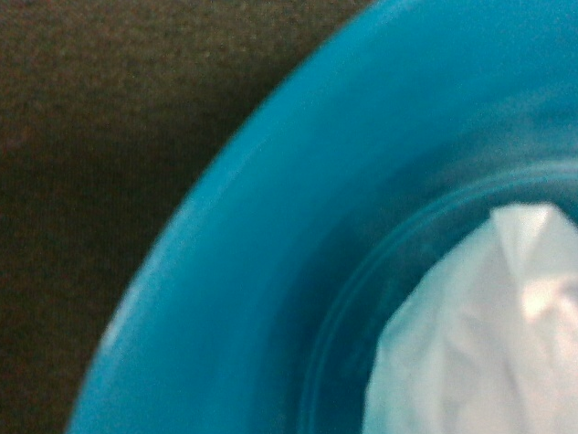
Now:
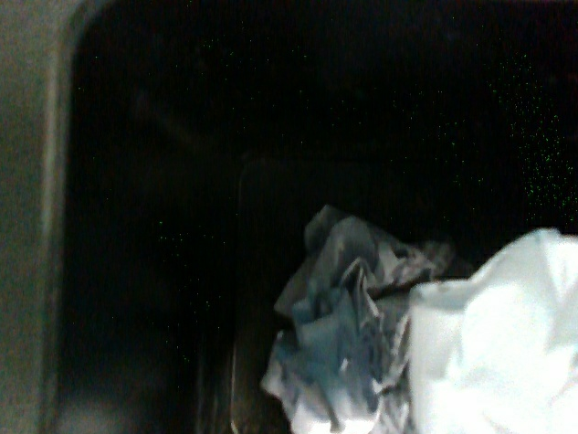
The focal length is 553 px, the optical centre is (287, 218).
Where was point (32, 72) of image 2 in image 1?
out of view
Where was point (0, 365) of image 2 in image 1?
out of view
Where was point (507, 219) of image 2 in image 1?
out of view
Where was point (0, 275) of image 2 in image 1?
out of view
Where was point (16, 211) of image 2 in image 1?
out of view
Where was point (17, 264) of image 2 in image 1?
out of view
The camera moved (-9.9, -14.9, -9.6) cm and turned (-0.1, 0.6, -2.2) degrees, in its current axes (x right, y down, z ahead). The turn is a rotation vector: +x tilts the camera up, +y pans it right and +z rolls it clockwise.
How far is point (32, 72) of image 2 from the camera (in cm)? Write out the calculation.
In image 1: out of view, so can't triangulate
Depth by eye: about 18.3 cm
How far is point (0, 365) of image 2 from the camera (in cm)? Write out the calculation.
In image 1: out of view, so can't triangulate
Depth by eye: about 18.3 cm
